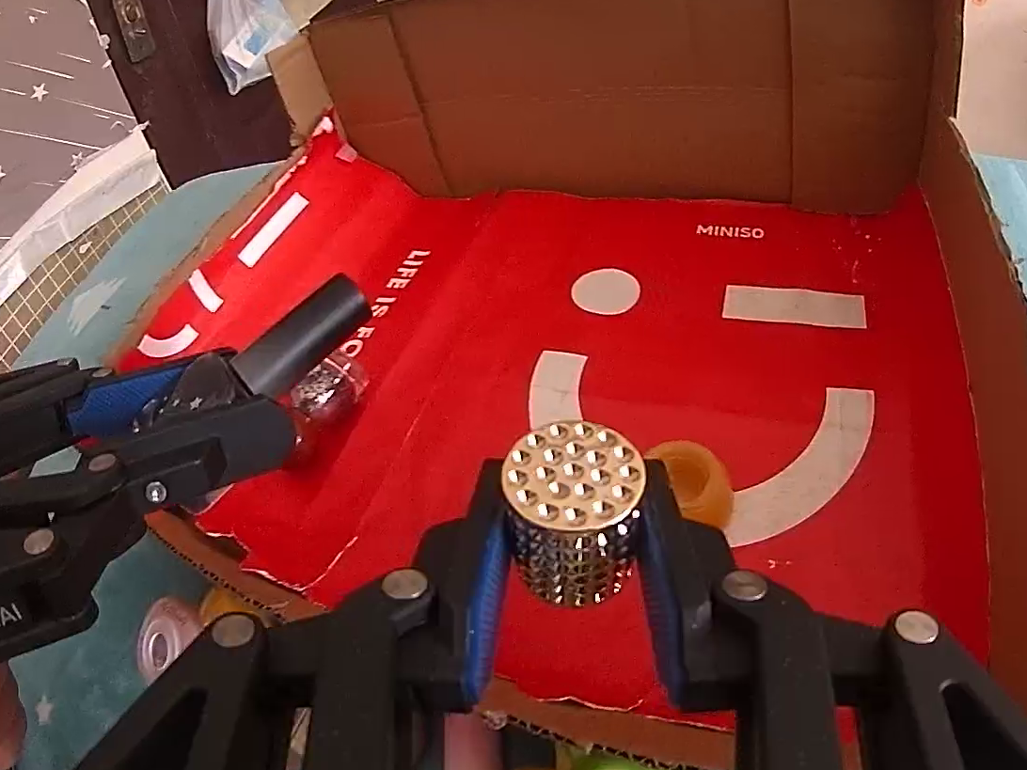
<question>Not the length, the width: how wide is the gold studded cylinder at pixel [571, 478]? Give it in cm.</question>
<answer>around 2.2 cm</answer>
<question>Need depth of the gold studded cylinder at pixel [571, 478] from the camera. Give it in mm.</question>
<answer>around 98 mm</answer>
